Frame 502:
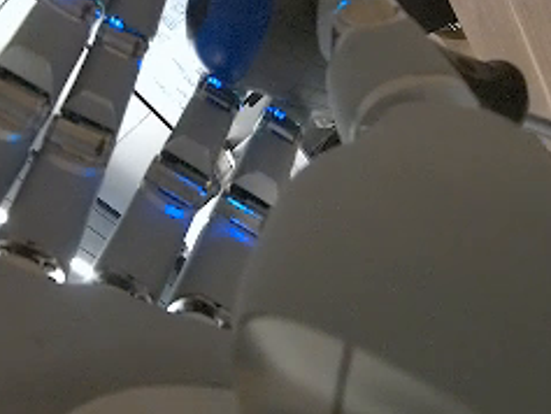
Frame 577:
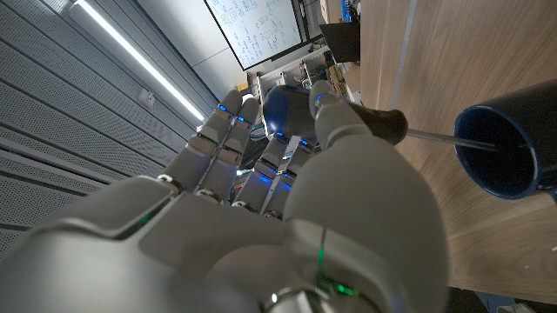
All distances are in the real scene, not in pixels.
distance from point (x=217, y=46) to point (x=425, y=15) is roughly 95.4in
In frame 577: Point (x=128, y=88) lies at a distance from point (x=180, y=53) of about 40.1in.
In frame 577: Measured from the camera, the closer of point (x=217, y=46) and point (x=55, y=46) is point (x=55, y=46).
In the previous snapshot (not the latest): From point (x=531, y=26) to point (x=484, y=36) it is 5.7in.
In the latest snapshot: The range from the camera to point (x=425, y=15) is 13.7in.
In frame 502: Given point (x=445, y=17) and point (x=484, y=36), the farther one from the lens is point (x=445, y=17).
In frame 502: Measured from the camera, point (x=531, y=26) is 26.1in away.
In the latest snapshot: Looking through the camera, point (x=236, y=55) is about 87.2in away.
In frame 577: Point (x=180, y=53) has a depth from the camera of 91.9in.
